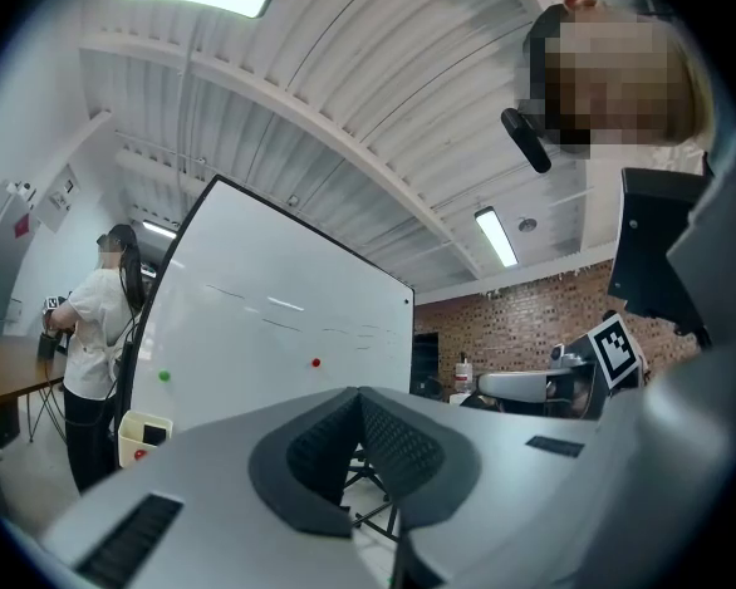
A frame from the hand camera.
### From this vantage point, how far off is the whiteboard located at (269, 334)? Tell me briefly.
Around 65 centimeters.

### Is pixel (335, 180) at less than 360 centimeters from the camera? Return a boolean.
true

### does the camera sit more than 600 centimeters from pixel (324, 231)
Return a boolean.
false

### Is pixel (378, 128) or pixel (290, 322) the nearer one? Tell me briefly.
Pixel (290, 322), it seems.

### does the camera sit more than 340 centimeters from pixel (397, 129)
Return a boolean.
false

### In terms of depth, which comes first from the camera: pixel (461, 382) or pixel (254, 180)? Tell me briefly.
That would be pixel (254, 180).

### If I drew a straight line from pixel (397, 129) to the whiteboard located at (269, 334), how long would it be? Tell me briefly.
Close to 206 centimeters.

